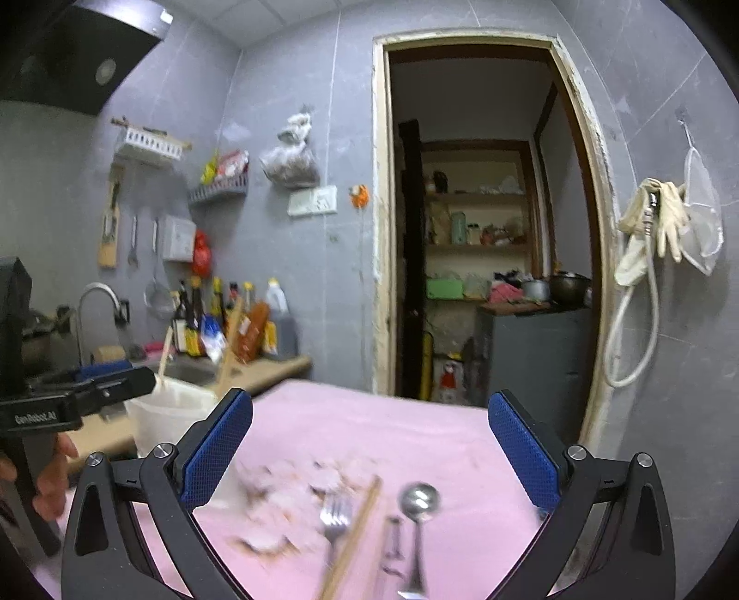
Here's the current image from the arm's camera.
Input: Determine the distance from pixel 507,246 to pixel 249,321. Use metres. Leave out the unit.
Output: 1.771
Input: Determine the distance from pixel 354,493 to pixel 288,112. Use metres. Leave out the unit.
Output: 1.173
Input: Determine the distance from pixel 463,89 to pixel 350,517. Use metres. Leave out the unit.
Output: 2.234
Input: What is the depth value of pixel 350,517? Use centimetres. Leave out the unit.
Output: 23.7
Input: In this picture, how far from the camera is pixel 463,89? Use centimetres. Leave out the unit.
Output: 145.9
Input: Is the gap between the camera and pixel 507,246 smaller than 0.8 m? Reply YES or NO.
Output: NO
